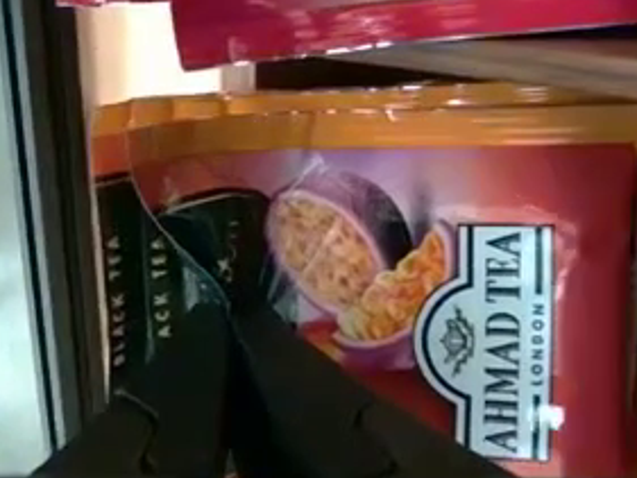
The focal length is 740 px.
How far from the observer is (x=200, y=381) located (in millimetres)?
78

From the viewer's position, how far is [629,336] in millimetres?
115

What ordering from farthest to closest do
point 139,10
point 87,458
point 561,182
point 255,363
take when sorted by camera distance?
point 139,10, point 561,182, point 255,363, point 87,458

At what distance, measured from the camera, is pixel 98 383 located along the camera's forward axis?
0.278 meters

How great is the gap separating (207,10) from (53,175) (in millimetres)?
174

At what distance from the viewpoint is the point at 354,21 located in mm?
94

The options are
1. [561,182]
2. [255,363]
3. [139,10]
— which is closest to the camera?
[255,363]

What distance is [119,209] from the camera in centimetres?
11.2

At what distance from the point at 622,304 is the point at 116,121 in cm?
7.7

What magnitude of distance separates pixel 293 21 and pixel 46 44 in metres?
0.168

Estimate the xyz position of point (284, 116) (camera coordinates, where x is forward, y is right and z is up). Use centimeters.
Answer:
(11.1, -0.5, 1.8)

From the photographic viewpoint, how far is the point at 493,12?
0.093m

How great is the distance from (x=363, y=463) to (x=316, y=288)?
0.167 ft

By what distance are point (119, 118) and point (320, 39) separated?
0.115 feet

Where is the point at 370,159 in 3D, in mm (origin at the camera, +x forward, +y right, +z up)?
(111, 7, 12)

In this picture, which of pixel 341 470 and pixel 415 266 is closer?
pixel 341 470

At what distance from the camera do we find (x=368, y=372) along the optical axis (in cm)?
11.5

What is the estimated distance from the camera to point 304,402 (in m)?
0.076

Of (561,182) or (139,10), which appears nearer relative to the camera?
(561,182)

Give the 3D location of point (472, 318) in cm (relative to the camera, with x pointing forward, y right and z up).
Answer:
(11.3, 2.1, -1.1)

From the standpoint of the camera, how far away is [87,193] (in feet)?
0.830

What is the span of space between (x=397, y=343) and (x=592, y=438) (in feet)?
0.099
